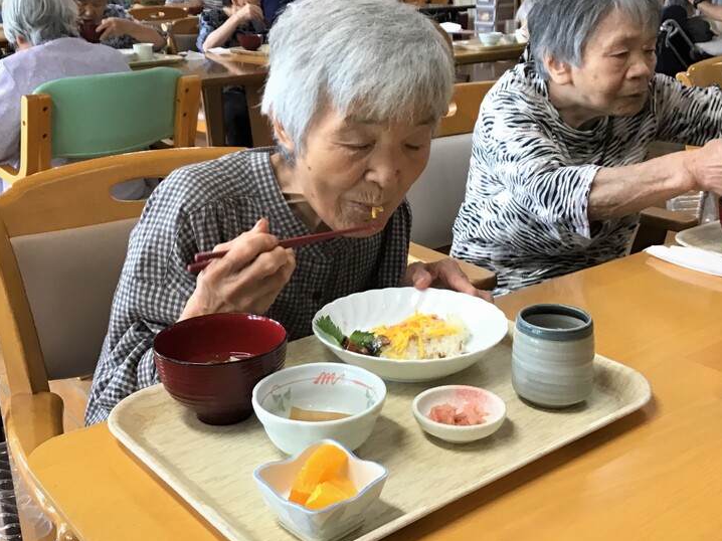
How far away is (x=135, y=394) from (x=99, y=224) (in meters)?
0.47

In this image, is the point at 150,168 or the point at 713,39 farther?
the point at 713,39

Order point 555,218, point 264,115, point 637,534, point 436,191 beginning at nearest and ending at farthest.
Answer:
point 637,534 → point 264,115 → point 555,218 → point 436,191

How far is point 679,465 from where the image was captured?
84cm

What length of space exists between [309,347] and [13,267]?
46 cm

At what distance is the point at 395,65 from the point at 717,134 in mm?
1084

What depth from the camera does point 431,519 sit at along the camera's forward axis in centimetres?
76

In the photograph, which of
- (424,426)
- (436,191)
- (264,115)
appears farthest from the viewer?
(436,191)

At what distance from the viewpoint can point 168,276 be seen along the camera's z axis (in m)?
1.14

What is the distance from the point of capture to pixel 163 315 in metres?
1.15

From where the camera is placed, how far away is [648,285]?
1.31 meters

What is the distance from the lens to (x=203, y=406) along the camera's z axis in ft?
2.89

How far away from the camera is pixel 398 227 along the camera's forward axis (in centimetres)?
141

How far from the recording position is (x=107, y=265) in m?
1.34

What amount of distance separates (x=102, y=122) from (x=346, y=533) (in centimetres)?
210

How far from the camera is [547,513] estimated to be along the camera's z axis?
2.51ft

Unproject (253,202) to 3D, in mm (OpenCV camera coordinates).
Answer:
(-151, -96, 1204)

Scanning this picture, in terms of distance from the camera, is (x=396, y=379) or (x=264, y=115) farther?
(x=264, y=115)

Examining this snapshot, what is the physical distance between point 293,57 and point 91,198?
45 centimetres

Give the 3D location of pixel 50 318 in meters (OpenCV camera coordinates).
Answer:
(-0.46, 0.07, 1.28)

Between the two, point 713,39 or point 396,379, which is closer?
point 396,379

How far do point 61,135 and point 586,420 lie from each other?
6.78 feet

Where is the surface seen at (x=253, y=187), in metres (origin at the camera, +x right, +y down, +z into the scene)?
(-0.15, -0.12, 1.21)
